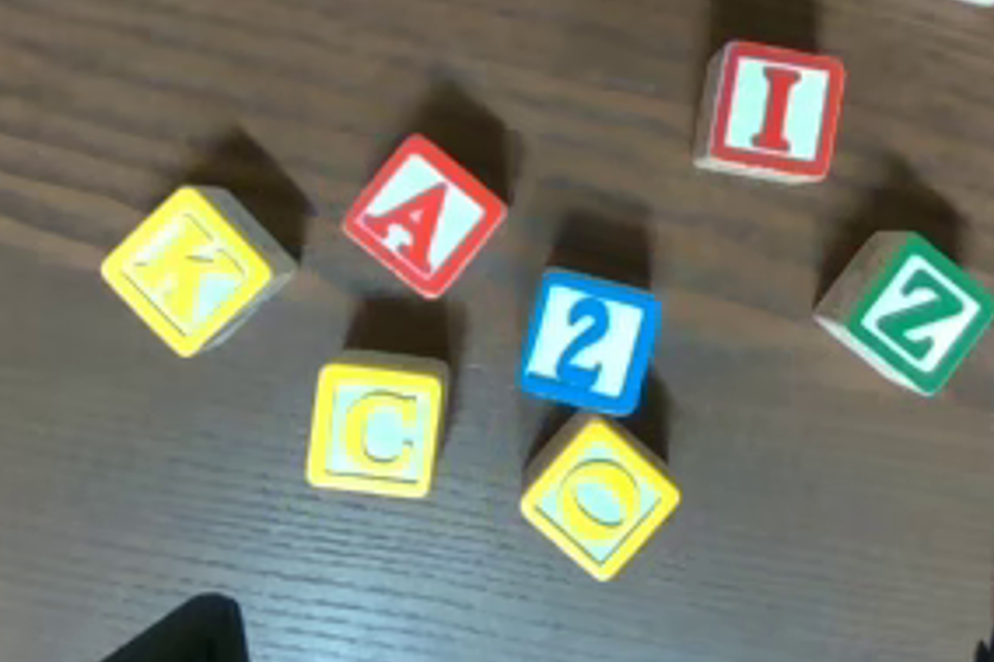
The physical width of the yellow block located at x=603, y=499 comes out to 3 cm.
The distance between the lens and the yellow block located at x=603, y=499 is 28 cm.
